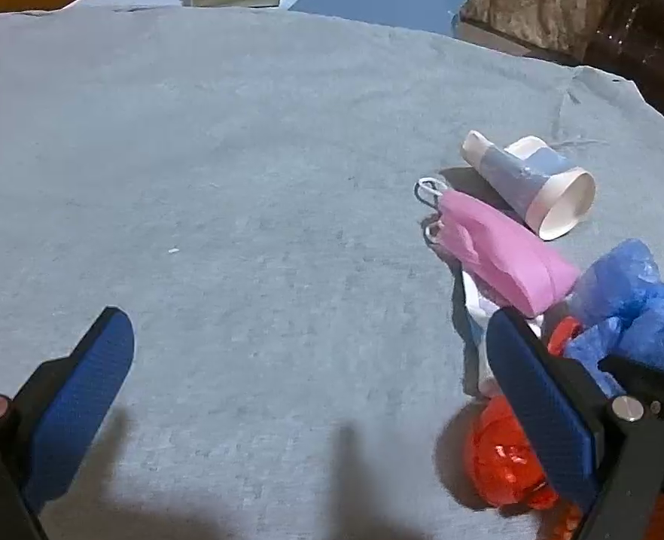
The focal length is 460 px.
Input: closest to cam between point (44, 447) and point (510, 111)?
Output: point (44, 447)
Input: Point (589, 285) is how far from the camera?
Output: 201mm
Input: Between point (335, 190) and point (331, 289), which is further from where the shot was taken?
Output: point (335, 190)
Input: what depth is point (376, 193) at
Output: 295mm
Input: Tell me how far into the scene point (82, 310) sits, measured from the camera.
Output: 218mm
